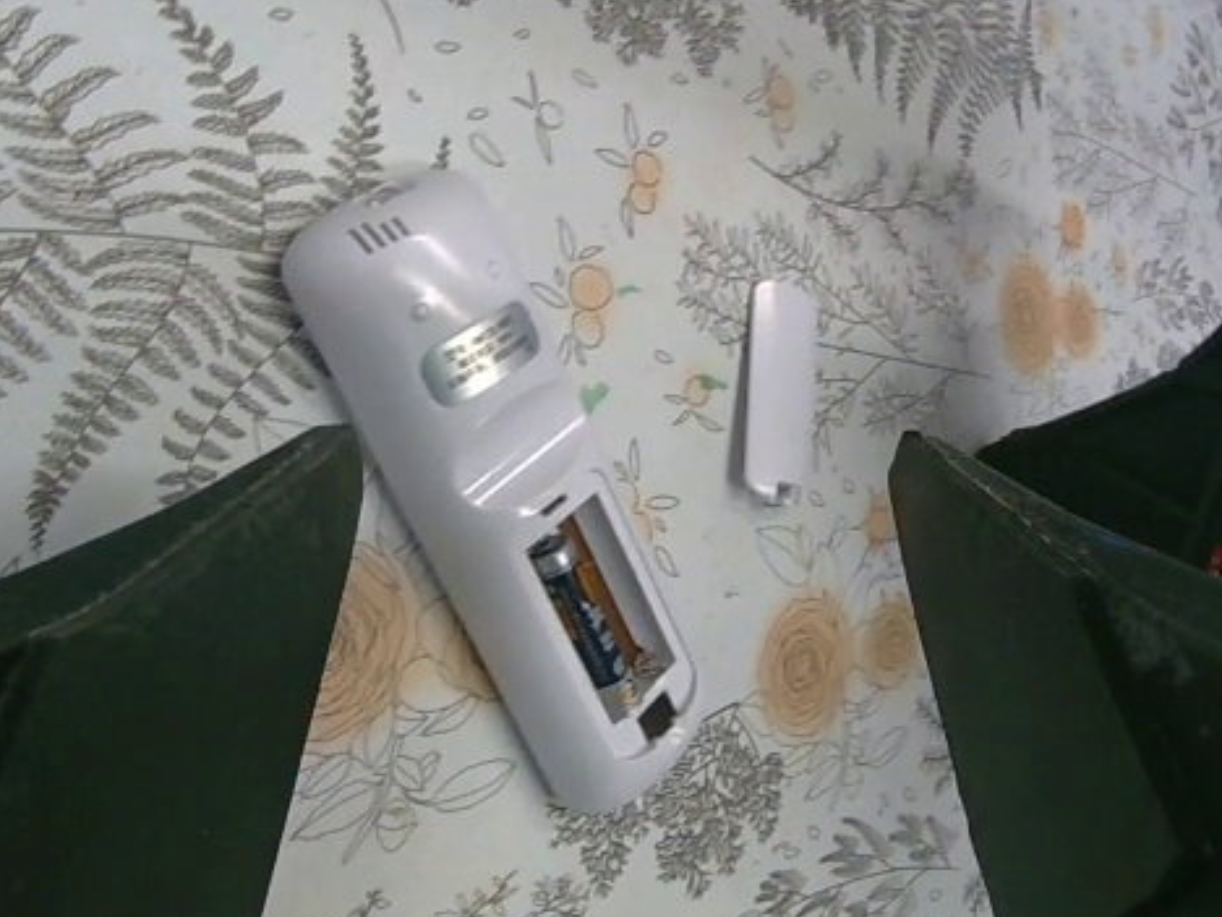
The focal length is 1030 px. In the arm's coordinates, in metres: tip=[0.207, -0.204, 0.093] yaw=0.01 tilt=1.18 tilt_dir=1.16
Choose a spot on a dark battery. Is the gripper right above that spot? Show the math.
Dark battery: pixel (554, 555)
Where the gripper would land: (394, 460)
Error right in the picture ≈ 0.032 m
Error up in the picture ≈ -0.019 m
Picture right, in the arm's axes = (cos(yaw), sin(yaw)) = (cos(0.01), sin(0.01)) = (1.000, 0.010)
Picture up, in the arm's axes = (-sin(yaw), cos(yaw)) = (-0.010, 1.000)
Move = error right × picture right + error up × picture up = 0.032 × (1.000, 0.010) + (-0.019) × (-0.010, 1.000) = (0.032, -0.019) m
Goal = tip + move = (0.207, -0.204) + (0.032, -0.019) = (0.239, -0.223) m
Length of the move = √(0.032² + (-0.019)²) = 0.037 m
Lined up (within 0.02 m)? 0.037 ≥ 0.02, so no
